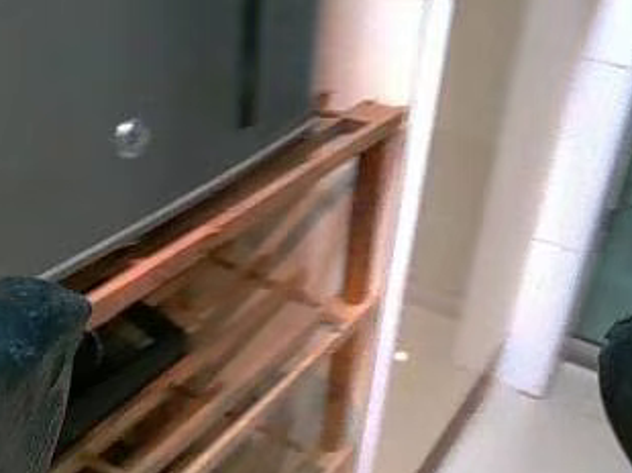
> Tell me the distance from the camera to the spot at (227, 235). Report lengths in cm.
49.6
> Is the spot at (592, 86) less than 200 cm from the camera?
yep
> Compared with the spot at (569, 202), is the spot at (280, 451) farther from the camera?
nope
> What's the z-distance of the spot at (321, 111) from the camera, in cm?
65.5
